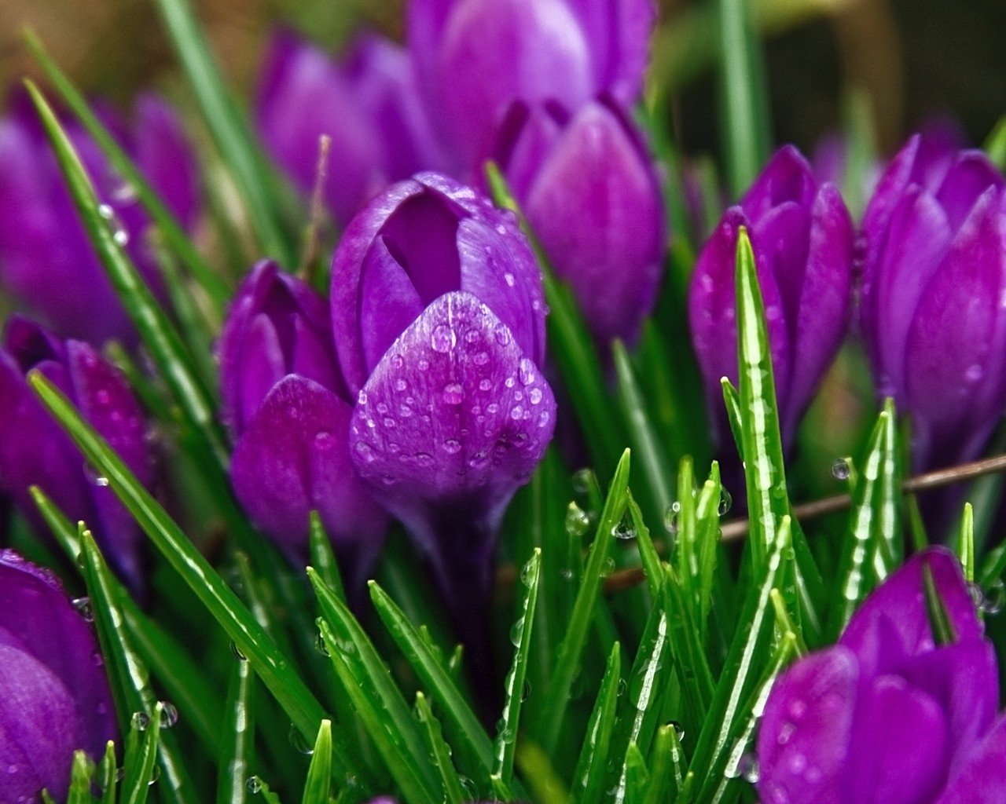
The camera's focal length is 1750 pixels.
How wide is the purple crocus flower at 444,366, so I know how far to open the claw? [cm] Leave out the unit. 2.0
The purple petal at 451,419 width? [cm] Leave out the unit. 2.0
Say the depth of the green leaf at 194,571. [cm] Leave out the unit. 18.9
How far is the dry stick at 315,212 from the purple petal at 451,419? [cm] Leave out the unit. 5.8
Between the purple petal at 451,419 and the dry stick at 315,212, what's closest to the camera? purple petal
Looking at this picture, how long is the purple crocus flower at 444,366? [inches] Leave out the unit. 1.8
